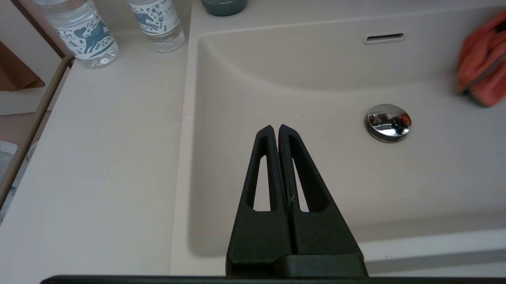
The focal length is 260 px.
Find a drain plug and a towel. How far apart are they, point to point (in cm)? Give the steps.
Drain plug: at (388, 122), depth: about 33.5 cm
Towel: at (480, 74), depth: about 32.0 cm
Gap in the image plane: about 12.4 cm
Depth gap = 33.5 - 32.0 = 1.5 cm
Total distance = sqrt(gap in the image plane^2 + depth gap^2) = sqrt(12.4^2 + 1.5^2) = 12.5 cm
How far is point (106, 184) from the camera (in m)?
0.311
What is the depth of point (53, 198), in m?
0.308
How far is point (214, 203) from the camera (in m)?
0.277
